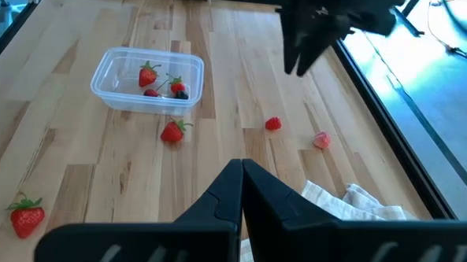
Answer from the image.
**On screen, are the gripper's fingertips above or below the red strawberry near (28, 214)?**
Above.

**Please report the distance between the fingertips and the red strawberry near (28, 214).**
Roughly 32 centimetres.

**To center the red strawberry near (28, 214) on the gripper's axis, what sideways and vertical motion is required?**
Left by 24 centimetres, then down by 15 centimetres.

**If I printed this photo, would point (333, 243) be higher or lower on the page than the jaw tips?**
Lower.

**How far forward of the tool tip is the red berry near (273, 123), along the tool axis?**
Roughly 33 centimetres.

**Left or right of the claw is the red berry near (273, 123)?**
Right.

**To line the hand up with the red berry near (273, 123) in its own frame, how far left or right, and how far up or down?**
Right by 9 centimetres, then down by 10 centimetres.

